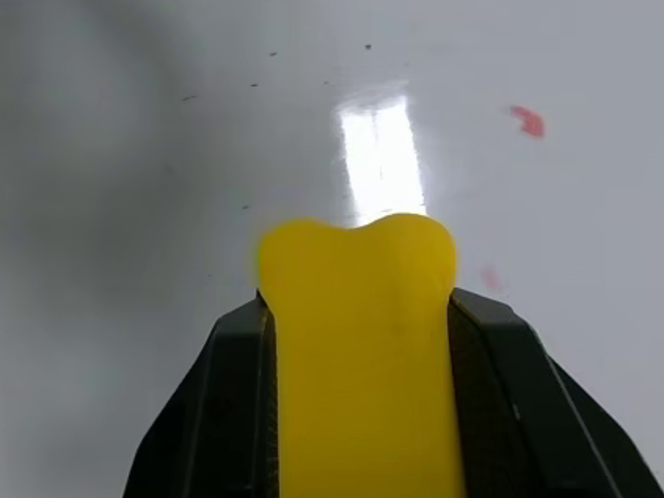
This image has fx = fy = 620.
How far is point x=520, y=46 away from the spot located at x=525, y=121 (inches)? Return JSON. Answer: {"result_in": 0.6}
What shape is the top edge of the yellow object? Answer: It has two rounded bumps with a shallow dip between them.
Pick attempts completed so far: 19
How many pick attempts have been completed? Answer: 19 pick attempts
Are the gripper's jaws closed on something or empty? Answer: They are closed on a yellow object.
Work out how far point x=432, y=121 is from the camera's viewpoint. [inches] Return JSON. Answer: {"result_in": 4.9}
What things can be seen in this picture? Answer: A yellow object, two black gripper fingers, and a shiny pale surface with red marks, small dark specks and a bright reflection.
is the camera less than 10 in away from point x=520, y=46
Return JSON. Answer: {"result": true}
